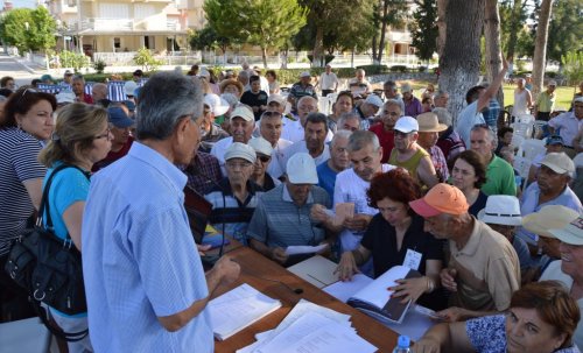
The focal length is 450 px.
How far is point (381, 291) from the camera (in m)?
2.16
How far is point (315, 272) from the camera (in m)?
2.71
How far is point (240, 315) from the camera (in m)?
2.16
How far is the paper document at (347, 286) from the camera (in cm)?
248.1
